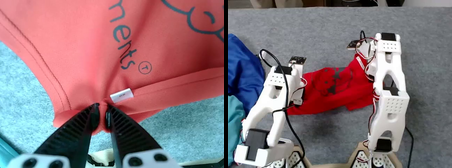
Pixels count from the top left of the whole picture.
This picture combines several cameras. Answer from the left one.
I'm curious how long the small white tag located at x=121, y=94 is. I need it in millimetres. 20 millimetres
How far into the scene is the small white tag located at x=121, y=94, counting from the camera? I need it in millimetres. 146 millimetres
